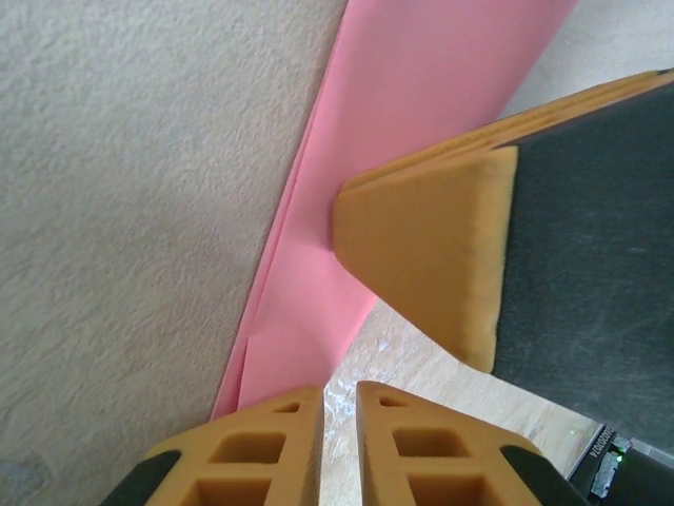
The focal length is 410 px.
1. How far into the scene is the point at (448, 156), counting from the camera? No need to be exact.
7 centimeters
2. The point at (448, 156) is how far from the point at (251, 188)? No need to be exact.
4 centimeters
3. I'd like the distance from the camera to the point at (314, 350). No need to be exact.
10 centimeters
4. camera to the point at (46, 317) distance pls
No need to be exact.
6 centimeters
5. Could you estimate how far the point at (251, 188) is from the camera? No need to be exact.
7 centimeters
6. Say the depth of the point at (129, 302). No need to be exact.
7 centimeters
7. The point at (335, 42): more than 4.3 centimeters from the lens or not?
Yep
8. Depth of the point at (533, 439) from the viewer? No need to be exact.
23 centimeters
